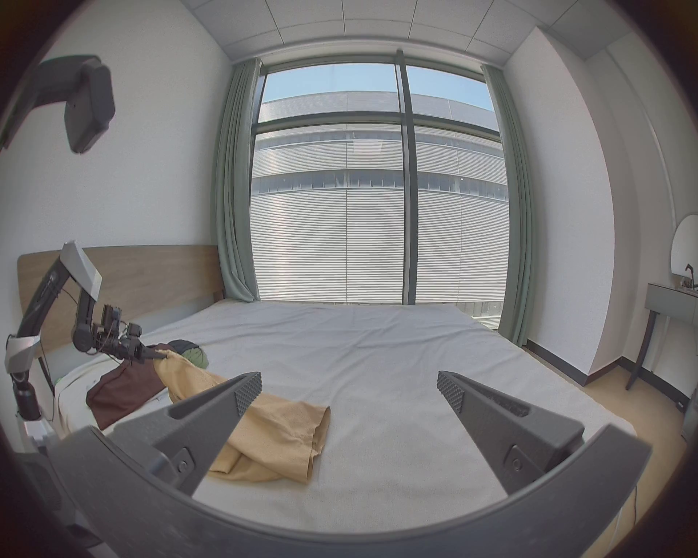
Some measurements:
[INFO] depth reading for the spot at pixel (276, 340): 3 ft
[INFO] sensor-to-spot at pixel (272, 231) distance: 5 ft
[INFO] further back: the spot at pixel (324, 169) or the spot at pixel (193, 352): The spot at pixel (324, 169)
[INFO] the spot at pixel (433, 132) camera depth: 4 ft
